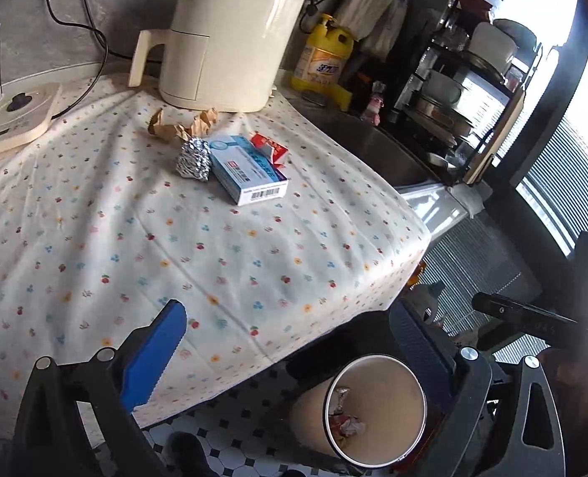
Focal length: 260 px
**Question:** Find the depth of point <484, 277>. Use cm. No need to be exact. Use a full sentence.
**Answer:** From the viewpoint of this photo, point <484, 277> is 74 cm away.

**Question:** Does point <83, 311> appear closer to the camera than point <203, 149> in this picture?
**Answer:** Yes.

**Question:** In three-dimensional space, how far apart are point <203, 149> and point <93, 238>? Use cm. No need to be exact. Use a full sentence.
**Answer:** The actual distance between point <203, 149> and point <93, 238> is close to 14 cm.

